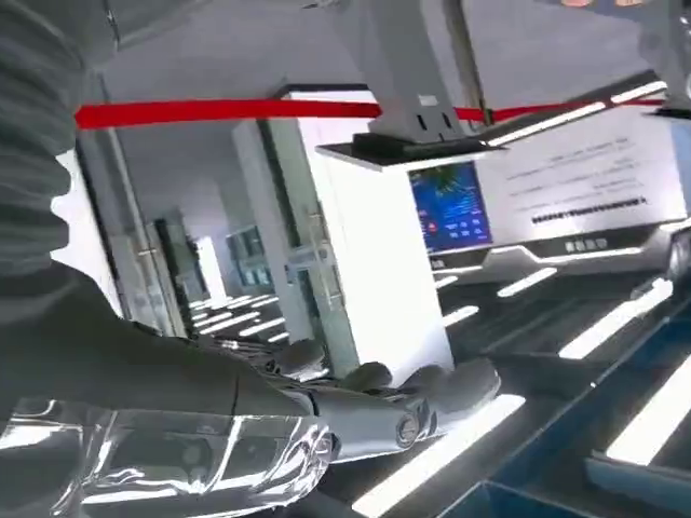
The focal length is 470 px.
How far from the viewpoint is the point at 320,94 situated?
3415mm

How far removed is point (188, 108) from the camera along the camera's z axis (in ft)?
3.62

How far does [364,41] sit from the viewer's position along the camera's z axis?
128.9cm

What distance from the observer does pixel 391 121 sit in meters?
1.28

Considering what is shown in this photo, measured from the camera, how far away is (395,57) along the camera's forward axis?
4.173 feet

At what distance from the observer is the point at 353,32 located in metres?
1.31

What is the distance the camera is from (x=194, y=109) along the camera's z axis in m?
1.11
